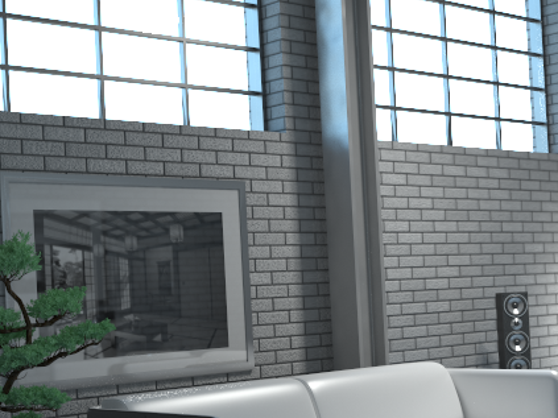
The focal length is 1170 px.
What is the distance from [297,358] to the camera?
21.2ft

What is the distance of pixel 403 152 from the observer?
285 inches

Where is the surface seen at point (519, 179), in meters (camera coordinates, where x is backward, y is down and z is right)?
(-8.05, -0.19, 1.63)

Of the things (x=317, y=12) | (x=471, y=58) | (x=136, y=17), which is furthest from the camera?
(x=471, y=58)

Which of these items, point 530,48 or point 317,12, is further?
point 530,48

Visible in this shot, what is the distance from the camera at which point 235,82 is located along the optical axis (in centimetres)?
660

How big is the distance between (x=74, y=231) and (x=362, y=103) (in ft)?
6.48

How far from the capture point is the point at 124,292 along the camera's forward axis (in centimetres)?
568

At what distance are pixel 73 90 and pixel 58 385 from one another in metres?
1.49

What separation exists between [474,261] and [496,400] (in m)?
1.76

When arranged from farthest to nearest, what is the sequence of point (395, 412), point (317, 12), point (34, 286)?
point (317, 12) → point (395, 412) → point (34, 286)

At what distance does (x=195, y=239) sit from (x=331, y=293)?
94 cm

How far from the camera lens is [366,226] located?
663 cm

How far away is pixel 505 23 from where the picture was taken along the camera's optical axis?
27.7ft

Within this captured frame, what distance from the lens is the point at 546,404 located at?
5777mm

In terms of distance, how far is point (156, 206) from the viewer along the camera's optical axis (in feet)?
19.2

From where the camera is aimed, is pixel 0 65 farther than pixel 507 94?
No

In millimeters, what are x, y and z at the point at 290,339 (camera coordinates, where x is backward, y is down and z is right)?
(-6439, 722, 65)

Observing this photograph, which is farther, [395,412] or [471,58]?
[471,58]

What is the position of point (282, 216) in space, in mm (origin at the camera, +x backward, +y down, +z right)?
(-6484, 46, 21)

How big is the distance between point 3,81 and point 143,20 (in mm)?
939

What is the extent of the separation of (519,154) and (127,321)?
3495 millimetres

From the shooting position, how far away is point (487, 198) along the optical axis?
778cm
